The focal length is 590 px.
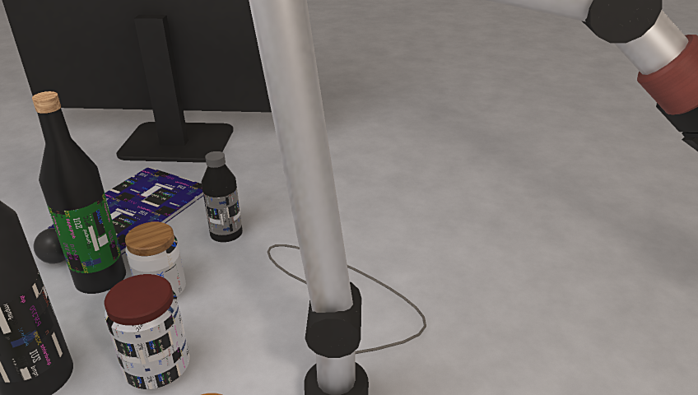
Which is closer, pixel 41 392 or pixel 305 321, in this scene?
pixel 41 392

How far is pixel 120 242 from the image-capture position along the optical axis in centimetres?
97.5

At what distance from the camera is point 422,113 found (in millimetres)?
1412

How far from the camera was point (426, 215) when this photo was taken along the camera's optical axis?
3.446ft

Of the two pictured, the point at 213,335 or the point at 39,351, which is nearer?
the point at 39,351

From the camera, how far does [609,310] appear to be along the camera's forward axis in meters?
0.844

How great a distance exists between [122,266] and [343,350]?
443mm

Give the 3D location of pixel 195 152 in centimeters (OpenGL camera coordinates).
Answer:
(-32.1, 9.4, -123.3)

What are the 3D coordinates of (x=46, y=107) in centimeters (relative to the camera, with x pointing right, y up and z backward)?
(-38.2, 11.4, -74.5)

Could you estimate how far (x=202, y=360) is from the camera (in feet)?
2.537

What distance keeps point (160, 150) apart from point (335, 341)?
77.3 cm

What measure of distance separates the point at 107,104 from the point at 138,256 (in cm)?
55.9

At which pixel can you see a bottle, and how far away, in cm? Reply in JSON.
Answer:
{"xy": [221, 199], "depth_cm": 94.2}

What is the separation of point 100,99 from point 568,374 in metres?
1.037

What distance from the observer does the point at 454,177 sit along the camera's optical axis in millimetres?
1160

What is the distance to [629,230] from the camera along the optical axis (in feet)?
3.307

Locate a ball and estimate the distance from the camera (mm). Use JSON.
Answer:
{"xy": [48, 247], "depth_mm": 909}

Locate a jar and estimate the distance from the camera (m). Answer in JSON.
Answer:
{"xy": [146, 331], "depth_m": 0.678}

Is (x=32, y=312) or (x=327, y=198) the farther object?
(x=32, y=312)

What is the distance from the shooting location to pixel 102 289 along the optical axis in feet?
2.896
